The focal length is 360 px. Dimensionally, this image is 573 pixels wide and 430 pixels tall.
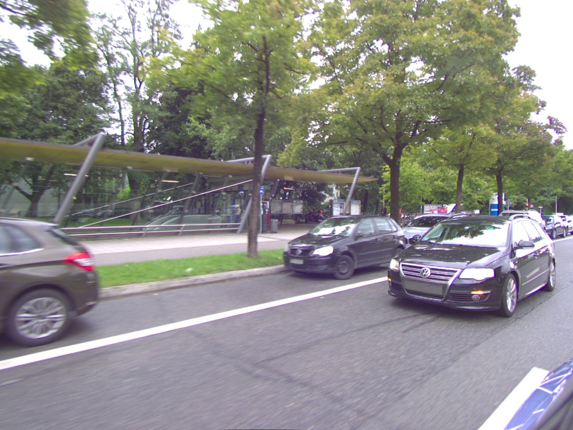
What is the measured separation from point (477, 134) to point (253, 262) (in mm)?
15562

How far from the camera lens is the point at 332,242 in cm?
813

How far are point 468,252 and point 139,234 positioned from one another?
13.4 meters

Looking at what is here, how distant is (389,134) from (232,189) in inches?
434

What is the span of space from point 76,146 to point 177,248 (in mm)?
5715

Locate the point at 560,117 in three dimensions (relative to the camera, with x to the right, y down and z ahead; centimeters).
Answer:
(1682, -577, 2308)

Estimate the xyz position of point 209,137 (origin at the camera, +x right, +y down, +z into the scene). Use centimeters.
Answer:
(-635, -619, 2891)

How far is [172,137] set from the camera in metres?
31.9

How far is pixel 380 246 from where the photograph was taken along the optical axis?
9224mm

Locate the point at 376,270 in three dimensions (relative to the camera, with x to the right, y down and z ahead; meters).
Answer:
(2.35, 1.40, 9.50)

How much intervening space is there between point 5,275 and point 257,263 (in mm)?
6162

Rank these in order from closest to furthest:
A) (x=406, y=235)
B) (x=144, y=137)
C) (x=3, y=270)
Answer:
(x=3, y=270) → (x=406, y=235) → (x=144, y=137)

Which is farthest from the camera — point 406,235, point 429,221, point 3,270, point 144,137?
point 144,137

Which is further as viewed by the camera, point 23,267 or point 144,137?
point 144,137

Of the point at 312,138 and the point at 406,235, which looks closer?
the point at 406,235

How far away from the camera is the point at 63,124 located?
28.6m

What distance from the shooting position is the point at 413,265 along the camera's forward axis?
19.4 feet

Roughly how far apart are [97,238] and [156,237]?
2.31m

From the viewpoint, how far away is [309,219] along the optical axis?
31.5 m

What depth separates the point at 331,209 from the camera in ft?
80.5

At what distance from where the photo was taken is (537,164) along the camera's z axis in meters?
25.4

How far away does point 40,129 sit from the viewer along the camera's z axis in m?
27.4
